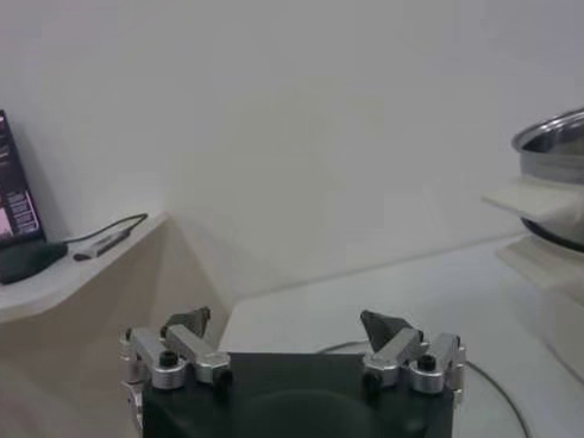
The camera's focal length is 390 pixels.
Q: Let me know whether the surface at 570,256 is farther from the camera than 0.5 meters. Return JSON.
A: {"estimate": false}
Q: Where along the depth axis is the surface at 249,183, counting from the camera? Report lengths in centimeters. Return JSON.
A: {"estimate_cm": 69.8}
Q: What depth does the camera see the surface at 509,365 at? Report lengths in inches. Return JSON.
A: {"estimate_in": 15.6}
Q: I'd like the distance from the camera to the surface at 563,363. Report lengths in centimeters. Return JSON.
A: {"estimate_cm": 37.9}
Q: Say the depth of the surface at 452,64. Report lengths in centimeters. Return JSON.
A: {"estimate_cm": 62.7}
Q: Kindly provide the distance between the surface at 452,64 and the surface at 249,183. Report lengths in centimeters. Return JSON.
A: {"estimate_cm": 37.8}
